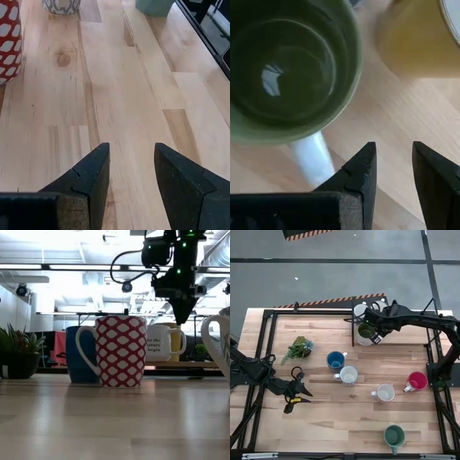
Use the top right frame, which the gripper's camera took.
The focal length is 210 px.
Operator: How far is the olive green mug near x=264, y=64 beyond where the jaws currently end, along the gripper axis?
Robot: about 8.6 cm
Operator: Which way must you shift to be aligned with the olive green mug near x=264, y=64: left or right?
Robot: left
